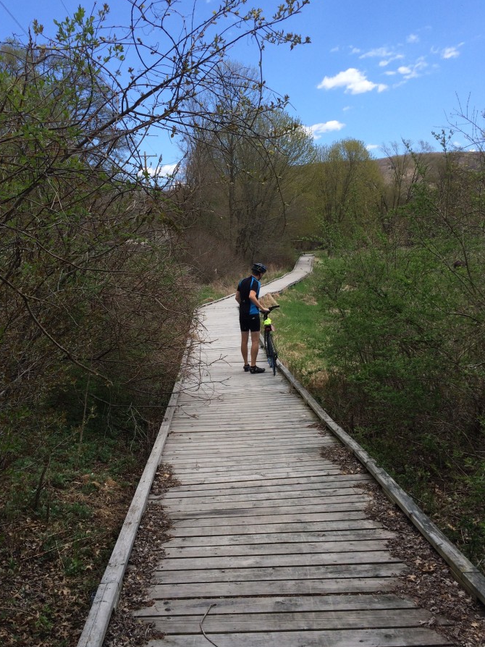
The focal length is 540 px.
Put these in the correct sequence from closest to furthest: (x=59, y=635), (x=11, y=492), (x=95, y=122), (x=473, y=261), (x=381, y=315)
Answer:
(x=95, y=122) < (x=59, y=635) < (x=11, y=492) < (x=473, y=261) < (x=381, y=315)

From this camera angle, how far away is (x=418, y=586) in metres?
3.47

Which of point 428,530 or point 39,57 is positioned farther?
point 428,530

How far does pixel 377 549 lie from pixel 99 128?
3.38m

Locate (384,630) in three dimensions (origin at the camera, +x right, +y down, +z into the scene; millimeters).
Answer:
(793, 1723, 3071)

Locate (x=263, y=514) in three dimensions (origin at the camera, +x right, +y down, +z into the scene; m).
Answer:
(0.18, 1.63, 4.62)

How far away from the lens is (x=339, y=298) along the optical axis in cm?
877

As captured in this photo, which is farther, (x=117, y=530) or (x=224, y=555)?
(x=117, y=530)

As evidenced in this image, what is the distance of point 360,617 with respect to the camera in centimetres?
320

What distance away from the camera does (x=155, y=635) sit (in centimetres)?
307

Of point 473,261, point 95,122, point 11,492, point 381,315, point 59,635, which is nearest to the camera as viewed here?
point 95,122

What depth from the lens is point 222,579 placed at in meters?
3.64

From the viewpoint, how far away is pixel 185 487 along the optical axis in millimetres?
5292

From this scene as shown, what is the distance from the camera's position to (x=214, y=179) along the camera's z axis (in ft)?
16.3

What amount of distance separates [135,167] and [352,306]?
5.51 metres

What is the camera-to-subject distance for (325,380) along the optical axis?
34.3ft

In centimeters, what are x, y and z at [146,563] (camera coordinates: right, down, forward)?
(-69, 172, 388)

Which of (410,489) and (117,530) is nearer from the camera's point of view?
(117,530)

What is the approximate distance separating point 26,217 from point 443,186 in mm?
5239

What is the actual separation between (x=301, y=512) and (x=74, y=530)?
209 centimetres

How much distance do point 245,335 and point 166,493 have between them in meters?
5.38

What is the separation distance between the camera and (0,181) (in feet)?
9.01

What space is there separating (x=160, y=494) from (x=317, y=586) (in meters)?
2.01
